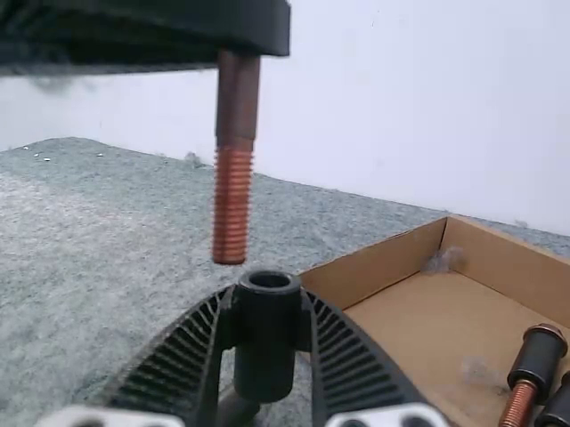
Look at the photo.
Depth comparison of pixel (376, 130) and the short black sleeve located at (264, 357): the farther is pixel (376, 130).
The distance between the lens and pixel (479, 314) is 283 mm.
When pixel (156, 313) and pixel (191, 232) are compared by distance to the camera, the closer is pixel (156, 313).
